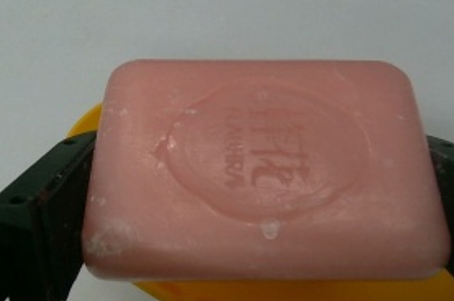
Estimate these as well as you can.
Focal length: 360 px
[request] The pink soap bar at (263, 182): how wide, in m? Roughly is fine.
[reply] 0.05 metres
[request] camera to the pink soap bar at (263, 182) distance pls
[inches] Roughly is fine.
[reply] 3 inches
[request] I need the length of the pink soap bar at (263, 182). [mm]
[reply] 74 millimetres
